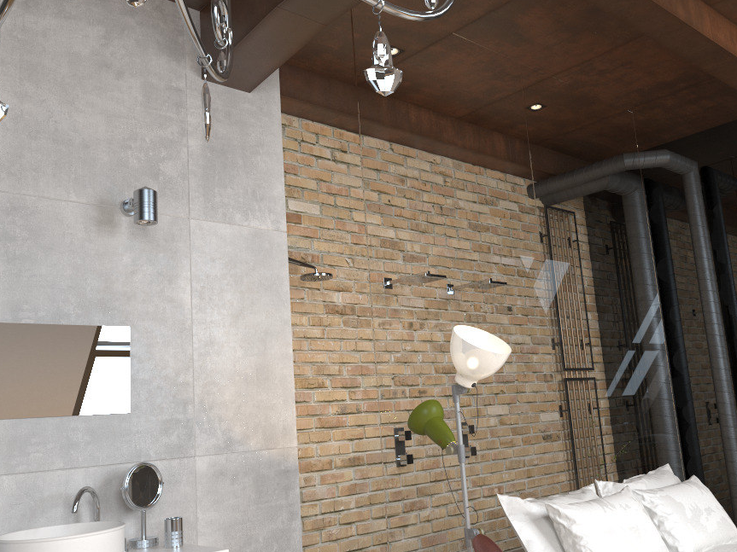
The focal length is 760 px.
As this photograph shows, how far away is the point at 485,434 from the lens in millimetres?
3889

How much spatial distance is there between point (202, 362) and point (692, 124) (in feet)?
14.7

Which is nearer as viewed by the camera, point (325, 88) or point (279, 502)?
point (279, 502)

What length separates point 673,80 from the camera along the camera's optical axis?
518 cm

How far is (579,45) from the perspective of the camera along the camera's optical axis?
4598 mm

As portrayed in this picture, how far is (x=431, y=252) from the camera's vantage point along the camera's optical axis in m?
3.88

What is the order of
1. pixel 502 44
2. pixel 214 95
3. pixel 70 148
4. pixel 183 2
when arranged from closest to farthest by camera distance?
pixel 183 2
pixel 70 148
pixel 214 95
pixel 502 44

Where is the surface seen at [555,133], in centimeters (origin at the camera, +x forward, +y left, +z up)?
(490, -122, 93)

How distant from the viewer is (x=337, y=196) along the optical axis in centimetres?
496

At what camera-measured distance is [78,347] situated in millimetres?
3222

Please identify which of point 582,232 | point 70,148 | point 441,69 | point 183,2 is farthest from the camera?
point 582,232

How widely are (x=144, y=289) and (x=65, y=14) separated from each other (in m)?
1.29

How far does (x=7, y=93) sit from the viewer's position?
127 inches

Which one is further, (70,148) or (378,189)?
(378,189)

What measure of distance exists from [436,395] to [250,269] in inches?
44.7

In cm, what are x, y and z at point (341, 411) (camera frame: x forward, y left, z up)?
(464, 17, -83)

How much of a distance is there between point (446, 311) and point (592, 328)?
137cm

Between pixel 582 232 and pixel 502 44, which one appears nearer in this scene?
pixel 502 44

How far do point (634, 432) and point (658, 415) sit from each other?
1.21 ft

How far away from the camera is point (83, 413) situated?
318cm

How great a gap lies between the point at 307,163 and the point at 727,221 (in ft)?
11.4

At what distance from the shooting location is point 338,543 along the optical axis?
4450 millimetres

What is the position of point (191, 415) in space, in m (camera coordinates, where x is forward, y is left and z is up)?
(3.51, 0.81, -0.64)
